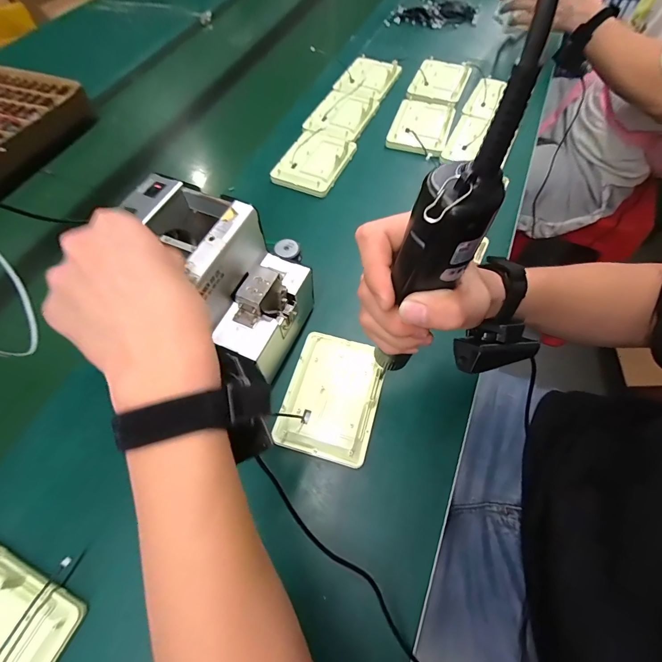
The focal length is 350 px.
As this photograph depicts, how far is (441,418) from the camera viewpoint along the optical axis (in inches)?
16.81

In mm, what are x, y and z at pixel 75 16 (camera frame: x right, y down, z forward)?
(-670, -825, 905)

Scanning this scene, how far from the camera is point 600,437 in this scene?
1.145 feet

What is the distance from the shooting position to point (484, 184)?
155 mm

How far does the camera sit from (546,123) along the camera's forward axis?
916mm

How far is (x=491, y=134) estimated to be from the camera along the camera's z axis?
141mm

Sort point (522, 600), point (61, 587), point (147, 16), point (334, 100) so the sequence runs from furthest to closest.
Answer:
point (147, 16) > point (334, 100) > point (522, 600) > point (61, 587)

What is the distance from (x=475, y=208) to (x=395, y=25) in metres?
0.936

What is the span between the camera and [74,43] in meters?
0.884

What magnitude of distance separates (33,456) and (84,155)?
0.514 meters

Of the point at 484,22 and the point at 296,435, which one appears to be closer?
the point at 296,435

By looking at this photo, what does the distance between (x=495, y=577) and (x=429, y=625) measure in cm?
9.8

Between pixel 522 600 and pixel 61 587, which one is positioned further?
pixel 522 600

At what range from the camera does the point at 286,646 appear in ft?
0.598

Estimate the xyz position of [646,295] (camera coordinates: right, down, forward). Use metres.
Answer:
(0.303, -0.034, 0.332)

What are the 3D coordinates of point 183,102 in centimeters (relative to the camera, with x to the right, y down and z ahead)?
(-35.1, -54.5, 82.2)

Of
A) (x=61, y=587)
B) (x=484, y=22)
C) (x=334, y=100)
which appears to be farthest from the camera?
(x=484, y=22)

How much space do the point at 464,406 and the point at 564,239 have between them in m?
0.714

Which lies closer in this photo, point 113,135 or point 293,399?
point 293,399

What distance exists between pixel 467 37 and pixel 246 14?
23.84 inches

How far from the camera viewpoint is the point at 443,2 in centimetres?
82.8

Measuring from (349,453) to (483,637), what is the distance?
287 millimetres

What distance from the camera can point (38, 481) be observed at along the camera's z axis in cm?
35.7
